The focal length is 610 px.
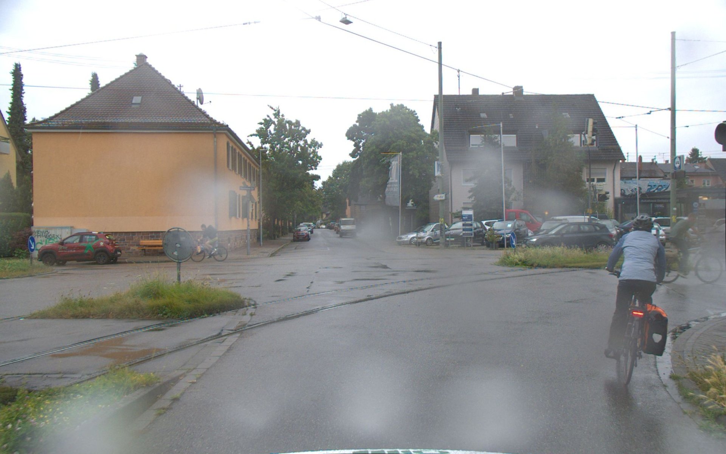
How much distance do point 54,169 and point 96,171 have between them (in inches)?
88.0

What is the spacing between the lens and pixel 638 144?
118 feet

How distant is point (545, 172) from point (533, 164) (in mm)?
1310

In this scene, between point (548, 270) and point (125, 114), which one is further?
point (125, 114)

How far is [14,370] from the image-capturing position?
6670mm

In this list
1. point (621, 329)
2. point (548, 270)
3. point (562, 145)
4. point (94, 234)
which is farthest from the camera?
point (562, 145)

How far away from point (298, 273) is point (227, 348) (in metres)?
11.7

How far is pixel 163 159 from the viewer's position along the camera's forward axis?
3393 centimetres

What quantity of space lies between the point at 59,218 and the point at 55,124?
4949mm

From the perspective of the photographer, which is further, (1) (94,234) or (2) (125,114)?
(2) (125,114)

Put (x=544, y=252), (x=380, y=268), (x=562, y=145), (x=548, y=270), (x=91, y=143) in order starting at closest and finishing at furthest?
(x=548, y=270), (x=380, y=268), (x=544, y=252), (x=91, y=143), (x=562, y=145)

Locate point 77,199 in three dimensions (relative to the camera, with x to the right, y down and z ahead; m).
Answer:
(-15.99, -1.25, 33.50)

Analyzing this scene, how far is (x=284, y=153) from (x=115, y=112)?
92.1ft

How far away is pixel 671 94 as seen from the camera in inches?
1383

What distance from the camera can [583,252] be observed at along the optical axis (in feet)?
78.0

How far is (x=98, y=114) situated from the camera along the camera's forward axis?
34.4 meters

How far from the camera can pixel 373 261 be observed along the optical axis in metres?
24.7

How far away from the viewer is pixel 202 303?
11030 mm

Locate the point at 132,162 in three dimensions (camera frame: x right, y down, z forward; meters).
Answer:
(-13.06, -3.18, 33.78)

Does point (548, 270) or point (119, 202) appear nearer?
point (548, 270)

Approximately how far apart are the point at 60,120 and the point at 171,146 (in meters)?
6.16

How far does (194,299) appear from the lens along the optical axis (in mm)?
11020

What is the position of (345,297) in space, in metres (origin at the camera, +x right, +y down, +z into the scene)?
(-0.49, 1.48, 12.76)
